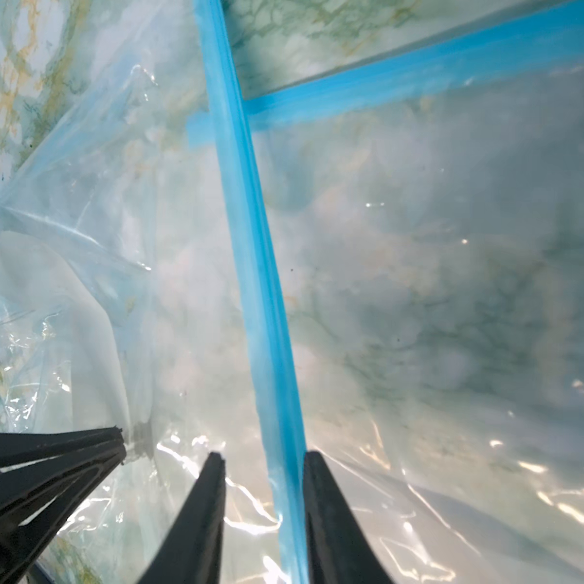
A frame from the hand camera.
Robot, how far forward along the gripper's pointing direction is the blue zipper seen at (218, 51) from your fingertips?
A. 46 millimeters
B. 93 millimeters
B.
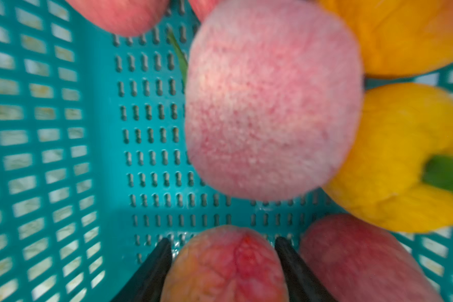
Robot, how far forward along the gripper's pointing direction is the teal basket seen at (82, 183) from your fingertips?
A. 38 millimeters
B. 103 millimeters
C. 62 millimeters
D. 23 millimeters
D.
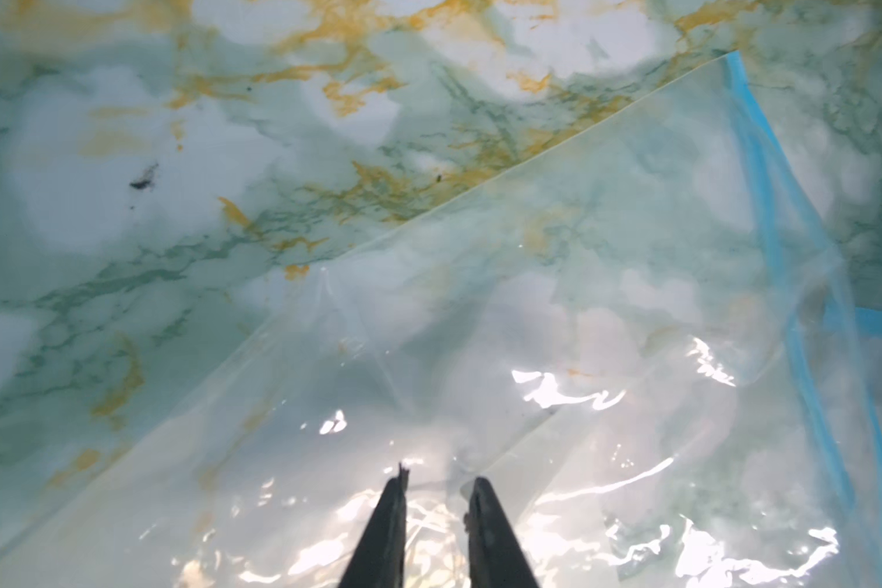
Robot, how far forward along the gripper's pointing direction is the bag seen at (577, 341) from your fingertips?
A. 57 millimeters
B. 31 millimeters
A.
